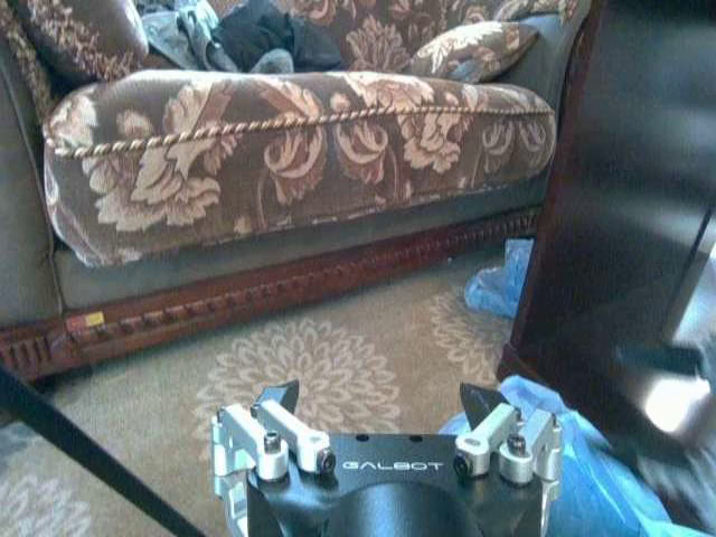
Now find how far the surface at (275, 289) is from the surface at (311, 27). 0.714 m
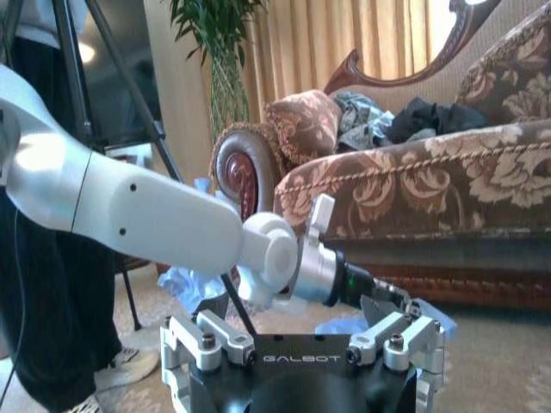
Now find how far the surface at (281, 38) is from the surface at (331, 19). 0.492 m
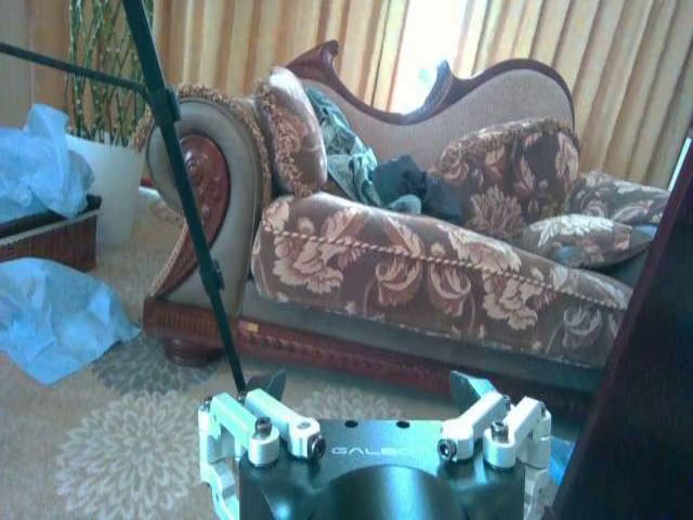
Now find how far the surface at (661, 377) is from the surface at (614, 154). 2.523 m
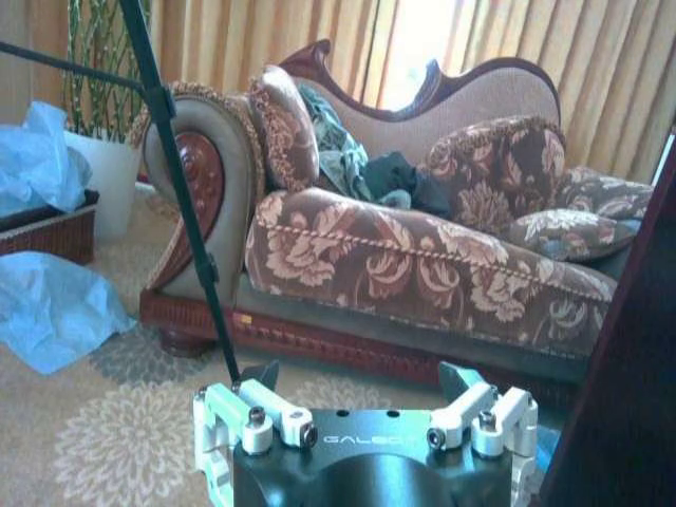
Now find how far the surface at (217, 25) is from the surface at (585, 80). 2.695 m
